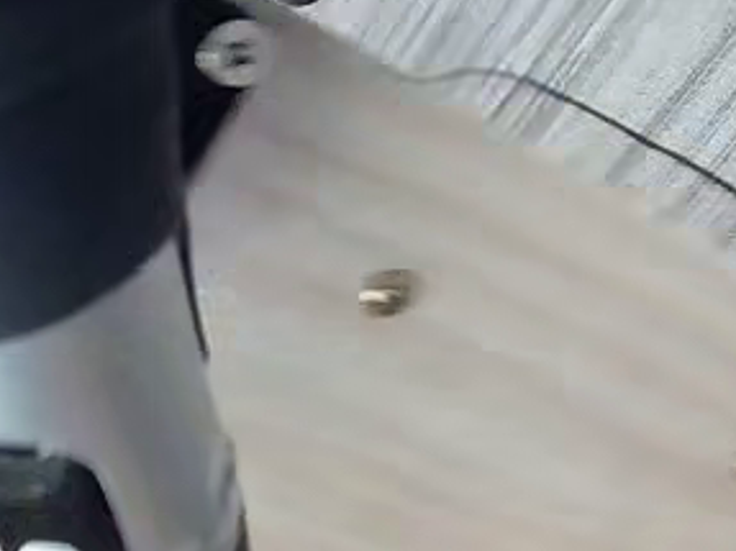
| pixel x=339, y=198 vs pixel x=552, y=365 nearer | pixel x=339, y=198 |
| camera range to pixel x=575, y=344 (cm) | 17.6 |
| point-to-point distance pixel x=429, y=101–pixel x=339, y=198 (cm) | 2.4 |
| more distant of pixel x=270, y=39 / pixel x=67, y=216 | pixel x=270, y=39 |
